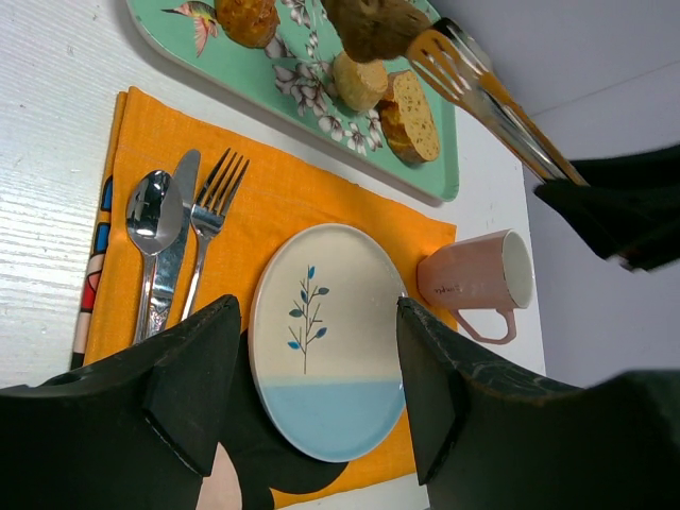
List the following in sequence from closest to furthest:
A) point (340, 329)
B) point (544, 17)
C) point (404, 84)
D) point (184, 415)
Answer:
1. point (184, 415)
2. point (340, 329)
3. point (404, 84)
4. point (544, 17)

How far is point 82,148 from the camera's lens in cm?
25.9

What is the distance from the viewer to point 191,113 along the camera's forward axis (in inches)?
12.50

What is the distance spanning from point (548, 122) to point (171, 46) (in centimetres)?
82.0

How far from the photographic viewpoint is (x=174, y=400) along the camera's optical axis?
88 mm

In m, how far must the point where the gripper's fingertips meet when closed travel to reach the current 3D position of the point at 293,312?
0.198

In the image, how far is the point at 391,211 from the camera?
46.9 cm

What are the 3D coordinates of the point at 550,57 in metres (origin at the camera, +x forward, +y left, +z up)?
(0.761, -0.404, 0.371)

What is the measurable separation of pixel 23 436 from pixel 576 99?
1.021 meters

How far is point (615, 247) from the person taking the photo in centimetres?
31.4

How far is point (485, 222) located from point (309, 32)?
39.7 cm

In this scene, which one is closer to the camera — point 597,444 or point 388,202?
point 597,444

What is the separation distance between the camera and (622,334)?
71.8 centimetres

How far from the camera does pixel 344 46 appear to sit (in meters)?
0.351

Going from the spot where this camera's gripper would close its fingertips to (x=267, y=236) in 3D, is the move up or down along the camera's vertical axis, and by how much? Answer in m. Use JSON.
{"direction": "up", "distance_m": 0.035}

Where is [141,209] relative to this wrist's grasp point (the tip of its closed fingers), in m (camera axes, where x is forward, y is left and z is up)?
(0.113, 0.115, 0.048)

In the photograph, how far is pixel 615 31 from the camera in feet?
2.272

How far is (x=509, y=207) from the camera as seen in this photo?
2.449ft

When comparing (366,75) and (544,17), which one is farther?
(544,17)

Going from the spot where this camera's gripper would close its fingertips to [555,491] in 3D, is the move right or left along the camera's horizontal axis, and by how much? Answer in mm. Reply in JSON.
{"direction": "right", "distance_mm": 32}

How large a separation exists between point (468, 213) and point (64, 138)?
0.522m

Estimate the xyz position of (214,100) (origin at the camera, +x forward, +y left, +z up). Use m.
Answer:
(0.334, 0.095, 0.127)

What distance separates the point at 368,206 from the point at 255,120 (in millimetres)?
145

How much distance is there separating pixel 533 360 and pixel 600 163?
503mm

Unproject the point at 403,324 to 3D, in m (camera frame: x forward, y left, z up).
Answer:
(0.132, -0.023, -0.021)

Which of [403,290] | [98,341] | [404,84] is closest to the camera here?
[98,341]

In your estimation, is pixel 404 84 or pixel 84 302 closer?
pixel 84 302
